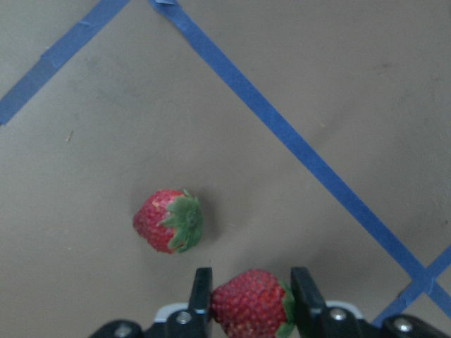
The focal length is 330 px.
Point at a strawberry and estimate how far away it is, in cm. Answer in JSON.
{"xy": [168, 220], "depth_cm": 15.0}
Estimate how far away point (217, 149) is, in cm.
17.7
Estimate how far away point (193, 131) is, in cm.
17.5
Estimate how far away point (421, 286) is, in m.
0.197
